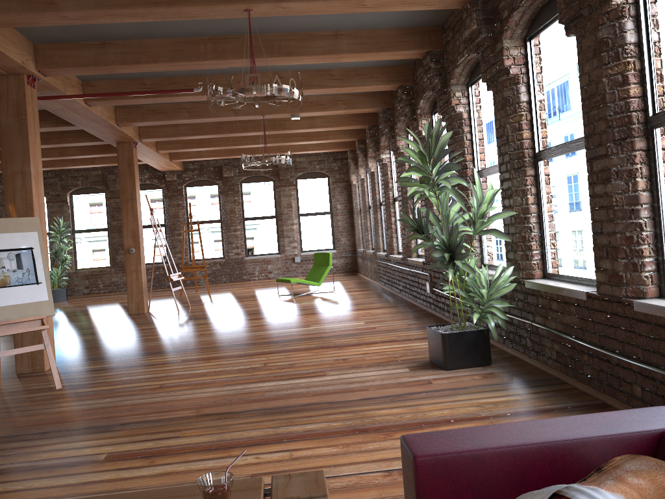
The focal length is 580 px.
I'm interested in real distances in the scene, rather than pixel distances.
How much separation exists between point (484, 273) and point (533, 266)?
0.40m

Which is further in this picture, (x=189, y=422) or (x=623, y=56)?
(x=189, y=422)

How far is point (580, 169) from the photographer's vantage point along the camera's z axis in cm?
410

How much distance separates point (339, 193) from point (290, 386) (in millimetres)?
11126

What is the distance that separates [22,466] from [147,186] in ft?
41.1

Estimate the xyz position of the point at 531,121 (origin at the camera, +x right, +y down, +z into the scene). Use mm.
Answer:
(1658, -842, 4793)

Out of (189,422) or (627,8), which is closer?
(627,8)

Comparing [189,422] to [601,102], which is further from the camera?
[189,422]

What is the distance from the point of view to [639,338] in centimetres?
328

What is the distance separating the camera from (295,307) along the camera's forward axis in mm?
9495

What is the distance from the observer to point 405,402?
13.0 ft

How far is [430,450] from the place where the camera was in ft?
5.20

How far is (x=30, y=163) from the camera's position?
19.5ft

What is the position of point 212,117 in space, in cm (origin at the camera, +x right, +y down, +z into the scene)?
(-188, -165, 903)

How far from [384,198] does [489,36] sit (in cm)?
595

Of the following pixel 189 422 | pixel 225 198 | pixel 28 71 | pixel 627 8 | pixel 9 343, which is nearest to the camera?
pixel 627 8

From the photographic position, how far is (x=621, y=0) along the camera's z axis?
3329 mm

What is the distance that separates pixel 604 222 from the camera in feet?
11.7

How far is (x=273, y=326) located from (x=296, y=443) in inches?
173

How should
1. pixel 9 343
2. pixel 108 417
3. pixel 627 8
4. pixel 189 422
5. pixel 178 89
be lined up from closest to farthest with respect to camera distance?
pixel 627 8
pixel 189 422
pixel 108 417
pixel 178 89
pixel 9 343

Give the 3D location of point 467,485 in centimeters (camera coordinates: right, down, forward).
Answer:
(37, 71, 156)

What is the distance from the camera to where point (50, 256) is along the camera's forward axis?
1420 centimetres

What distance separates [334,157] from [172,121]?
6.97 meters
